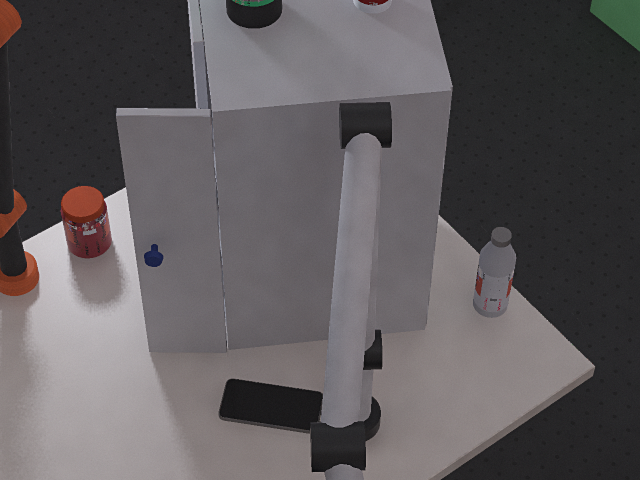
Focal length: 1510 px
### Tell me if the bottle at pixel 495,275 is nearer to the camera than 18 ft. Return a boolean.
True

### Tell me if the spot at 203,417 is nearer to the camera than 4 ft. Return a boolean.
False

### Tell me if the jar at pixel 86,222 is nearer to the camera than 20 ft. Return a boolean.
True

### Tell me if the phone at pixel 270,405 is nearer to the camera than 4 ft. Return a boolean.
False

### Tell me if the spot at 154,322 is nearer to the camera than 20 ft. Return a boolean.
True

### Tell me if the spot at 407,281 is nearer to the camera than 10 ft. Return a boolean.
True

